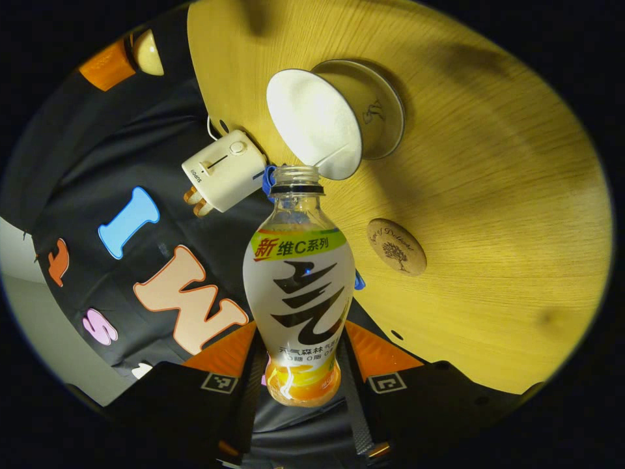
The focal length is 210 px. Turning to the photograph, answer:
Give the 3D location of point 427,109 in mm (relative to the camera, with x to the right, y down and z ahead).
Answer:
(71, -86, 91)

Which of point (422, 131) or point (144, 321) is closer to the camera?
point (422, 131)

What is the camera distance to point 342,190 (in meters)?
0.261

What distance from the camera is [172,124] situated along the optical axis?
1.930 feet

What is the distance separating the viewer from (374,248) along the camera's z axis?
12.04 inches

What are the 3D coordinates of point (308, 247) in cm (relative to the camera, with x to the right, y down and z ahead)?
(-0.2, 0.6, 8.9)

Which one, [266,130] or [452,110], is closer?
[452,110]

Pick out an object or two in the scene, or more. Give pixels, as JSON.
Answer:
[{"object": "worktop", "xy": [504, 195]}, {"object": "teacup", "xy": [318, 123]}]

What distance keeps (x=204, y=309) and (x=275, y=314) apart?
66.6cm

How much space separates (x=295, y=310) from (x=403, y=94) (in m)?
0.154

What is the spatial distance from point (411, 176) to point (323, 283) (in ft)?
0.405

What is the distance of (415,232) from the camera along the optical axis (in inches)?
7.67

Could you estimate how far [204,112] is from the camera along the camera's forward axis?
2.105 ft

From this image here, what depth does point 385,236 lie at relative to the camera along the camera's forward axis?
0.247 metres

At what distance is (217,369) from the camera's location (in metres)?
0.068

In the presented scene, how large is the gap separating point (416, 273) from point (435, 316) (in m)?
0.113

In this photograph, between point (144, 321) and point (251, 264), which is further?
point (144, 321)

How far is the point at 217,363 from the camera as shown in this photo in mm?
73
